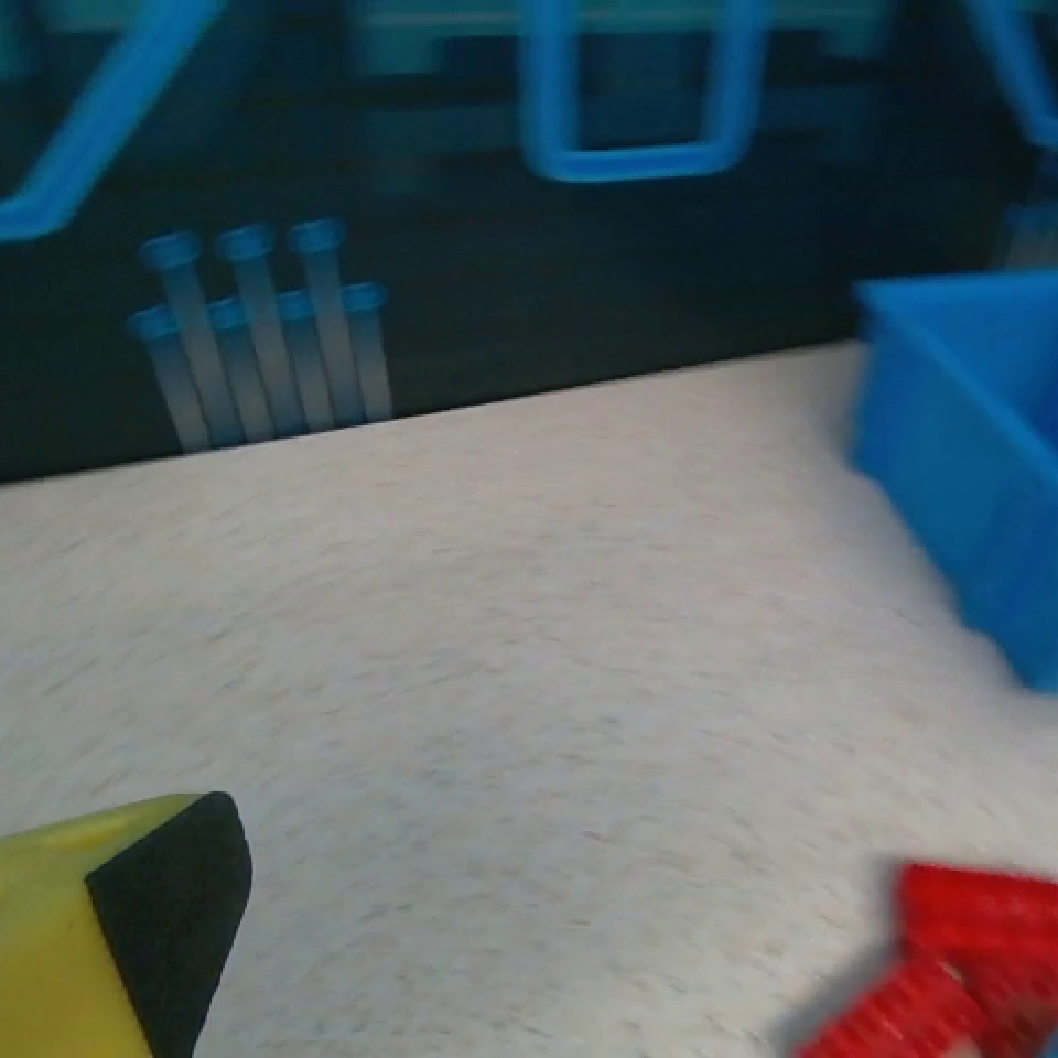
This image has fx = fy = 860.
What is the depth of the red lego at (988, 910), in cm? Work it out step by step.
Actual span ≈ 3.3 cm
Edges: (983, 958), (993, 870)
Span in pixels = √((993 − 983)² + (958 − 870)²) = 89 px
Depth = focal length × actual span / span in pixels = 860 × 3.3 / 89 = 31.9 cm
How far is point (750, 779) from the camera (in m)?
0.378
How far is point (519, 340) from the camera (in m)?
0.571
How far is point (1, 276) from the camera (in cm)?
43.1
